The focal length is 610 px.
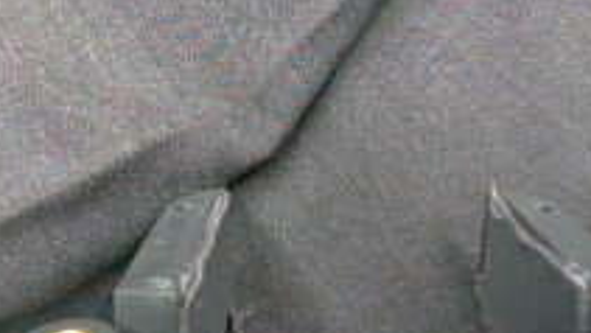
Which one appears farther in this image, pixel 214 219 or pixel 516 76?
pixel 516 76

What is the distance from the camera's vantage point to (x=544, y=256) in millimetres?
74

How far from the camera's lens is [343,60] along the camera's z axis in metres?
0.114

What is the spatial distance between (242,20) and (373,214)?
0.046 metres

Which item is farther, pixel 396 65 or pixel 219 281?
pixel 396 65

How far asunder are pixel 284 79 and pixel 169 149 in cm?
2.2

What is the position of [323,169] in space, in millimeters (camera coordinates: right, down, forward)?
(5, 1, 104)

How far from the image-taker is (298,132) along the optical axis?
0.108 meters

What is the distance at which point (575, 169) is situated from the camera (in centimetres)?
10.7

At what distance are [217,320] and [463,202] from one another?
0.151 ft

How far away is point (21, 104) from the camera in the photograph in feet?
0.325

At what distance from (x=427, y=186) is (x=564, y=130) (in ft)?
0.131

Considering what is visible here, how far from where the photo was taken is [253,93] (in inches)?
3.93

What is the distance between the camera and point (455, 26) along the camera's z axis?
0.131 metres

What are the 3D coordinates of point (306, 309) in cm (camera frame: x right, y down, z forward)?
(0.2, 2.3, 9.5)

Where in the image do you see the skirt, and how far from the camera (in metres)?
(133, 43), 0.118 metres

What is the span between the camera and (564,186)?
10.3cm
